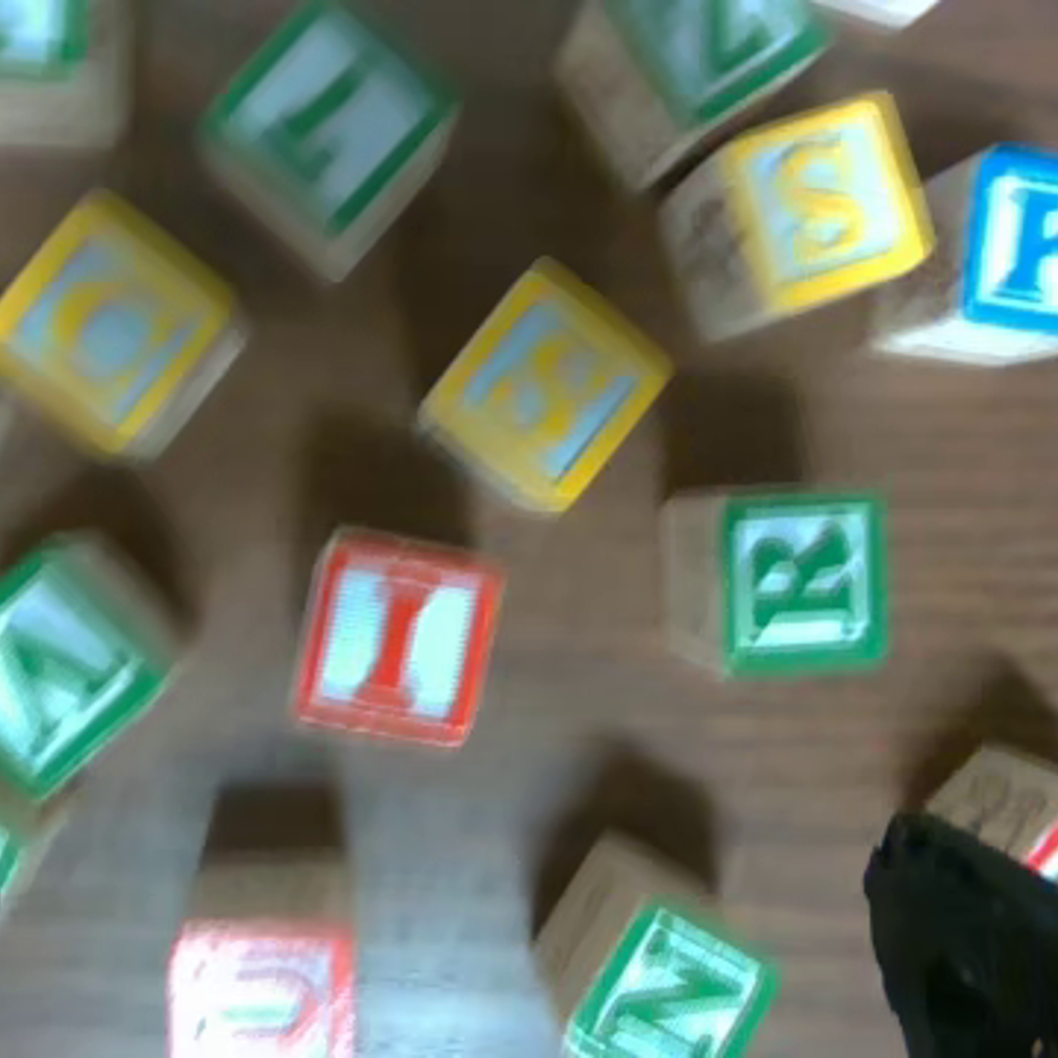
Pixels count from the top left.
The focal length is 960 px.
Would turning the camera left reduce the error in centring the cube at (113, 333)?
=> yes
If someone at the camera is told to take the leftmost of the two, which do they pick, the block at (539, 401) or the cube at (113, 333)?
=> the cube
